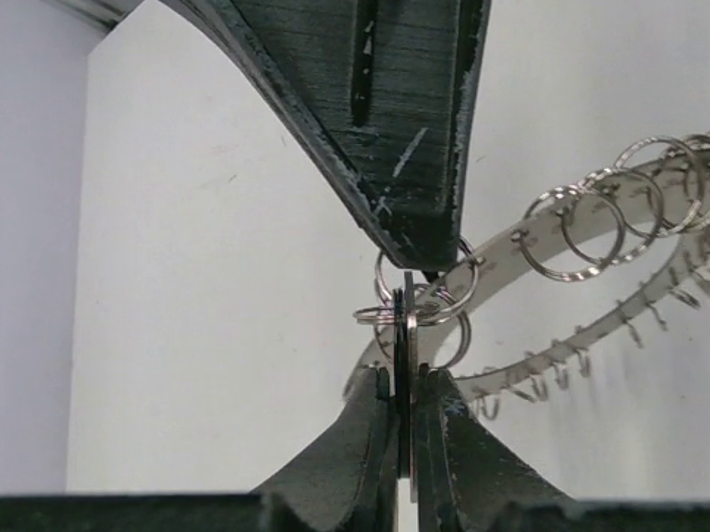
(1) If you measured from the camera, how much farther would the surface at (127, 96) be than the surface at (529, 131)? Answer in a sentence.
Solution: My estimate is 0.380 m.
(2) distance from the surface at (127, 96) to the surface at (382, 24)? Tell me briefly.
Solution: Best guess: 0.688 m.
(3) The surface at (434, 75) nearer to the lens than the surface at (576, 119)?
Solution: yep
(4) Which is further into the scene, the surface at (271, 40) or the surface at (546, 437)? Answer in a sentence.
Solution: It's the surface at (546, 437).
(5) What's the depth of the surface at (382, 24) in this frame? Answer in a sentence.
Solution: The surface at (382, 24) sits about 0.132 m away.
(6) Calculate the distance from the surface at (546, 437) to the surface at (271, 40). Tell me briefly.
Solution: Roughly 0.266 m.
